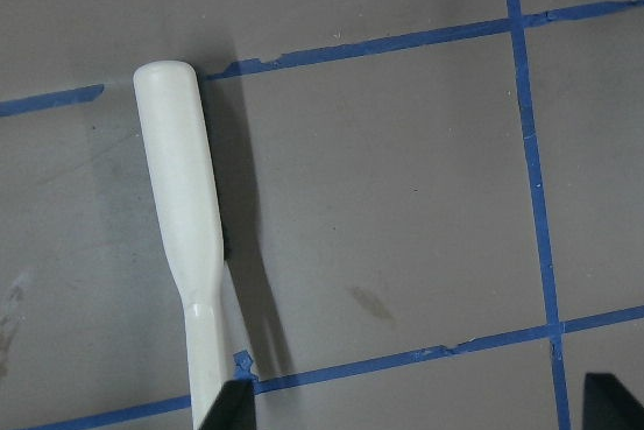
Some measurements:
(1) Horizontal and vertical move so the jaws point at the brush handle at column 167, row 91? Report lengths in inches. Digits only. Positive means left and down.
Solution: (5.6, -4.0)
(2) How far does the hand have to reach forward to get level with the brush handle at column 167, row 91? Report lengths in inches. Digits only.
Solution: 7.6
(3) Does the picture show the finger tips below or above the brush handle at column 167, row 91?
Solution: below
